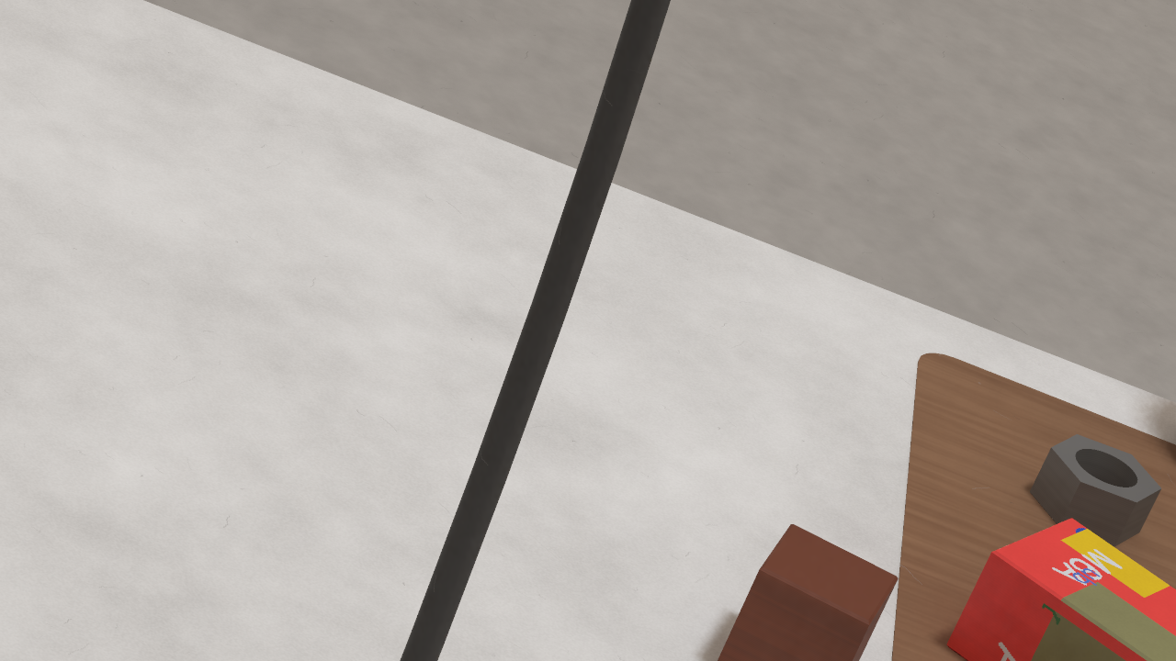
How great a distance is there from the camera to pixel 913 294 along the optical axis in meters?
3.888

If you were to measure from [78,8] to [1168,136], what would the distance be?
3082 mm

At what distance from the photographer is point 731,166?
3.982 m

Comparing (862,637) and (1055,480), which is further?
(1055,480)

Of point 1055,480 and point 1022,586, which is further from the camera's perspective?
point 1055,480

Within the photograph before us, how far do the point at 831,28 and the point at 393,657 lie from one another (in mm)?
3218

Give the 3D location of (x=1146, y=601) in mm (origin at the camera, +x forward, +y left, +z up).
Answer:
(1284, -158, -77)

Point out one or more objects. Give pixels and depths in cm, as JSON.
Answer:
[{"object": "nut", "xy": [1095, 488], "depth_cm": 137.9}]

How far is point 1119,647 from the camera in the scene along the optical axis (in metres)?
1.259

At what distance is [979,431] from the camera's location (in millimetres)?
1424

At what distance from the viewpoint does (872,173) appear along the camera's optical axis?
4087 millimetres

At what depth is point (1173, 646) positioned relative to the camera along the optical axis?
1.267 m

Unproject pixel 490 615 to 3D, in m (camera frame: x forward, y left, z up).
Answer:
(1.214, 0.026, -0.077)

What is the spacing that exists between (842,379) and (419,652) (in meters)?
0.530

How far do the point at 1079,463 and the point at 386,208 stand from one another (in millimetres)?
229

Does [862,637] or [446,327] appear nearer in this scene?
[862,637]

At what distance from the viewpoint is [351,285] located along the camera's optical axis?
1353 millimetres

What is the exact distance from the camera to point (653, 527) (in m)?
1.291
